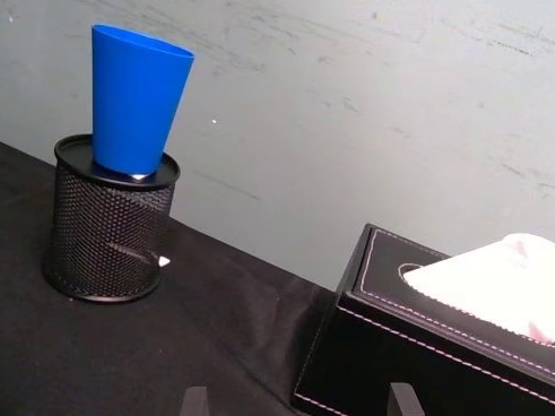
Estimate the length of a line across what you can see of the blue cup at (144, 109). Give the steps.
Physical span: about 5.2 cm
Edge pixels: (91, 95), (174, 117)
Apparent span = sqrt((174 - 91)^2 + (117 - 95)^2) = 86 px
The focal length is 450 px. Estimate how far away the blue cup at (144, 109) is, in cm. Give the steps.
Distance = focal length * physical span / apparent span = 450 * 5.2 / 86 = 27.2 cm
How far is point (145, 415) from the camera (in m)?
0.256
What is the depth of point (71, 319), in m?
0.302
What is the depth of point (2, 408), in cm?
23.2
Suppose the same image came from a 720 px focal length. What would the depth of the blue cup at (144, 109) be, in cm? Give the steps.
Distance = focal length * physical span / apparent span = 720 * 5.2 / 86 = 43.5 cm
